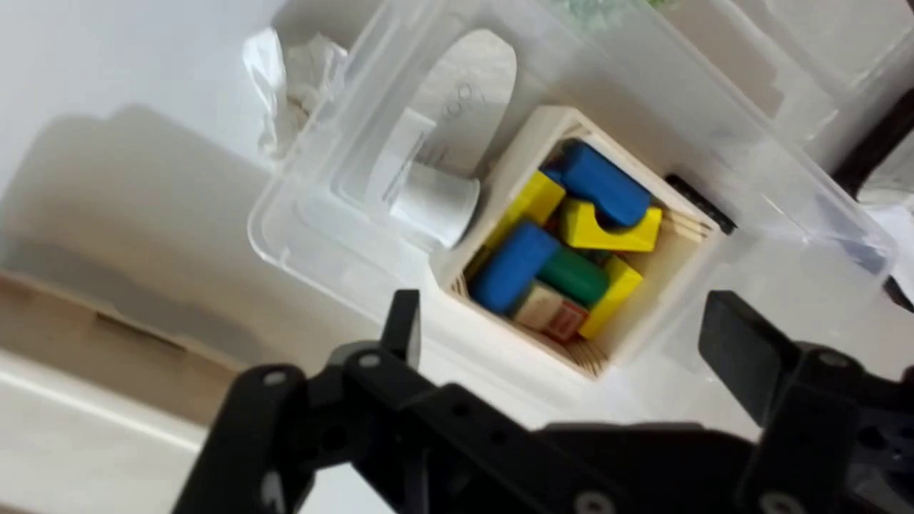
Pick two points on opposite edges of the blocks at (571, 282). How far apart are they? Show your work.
Real span: about 2.9 cm
Edges: (564, 295), (586, 259)
Span in the image = sqrt((586 - 564)^2 + (295 - 259)^2) = 42 px
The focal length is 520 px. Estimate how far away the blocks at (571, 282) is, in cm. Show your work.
Distance from the camera = focal length * real span / span in the image = 520 * 2.9 / 42 = 35.9 cm
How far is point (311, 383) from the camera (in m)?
0.115
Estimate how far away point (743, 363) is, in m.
0.139
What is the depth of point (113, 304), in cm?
34.1
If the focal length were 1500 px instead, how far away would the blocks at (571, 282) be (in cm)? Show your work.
Distance from the camera = focal length * real span / span in the image = 1500 * 2.9 / 42 = 103.6 cm
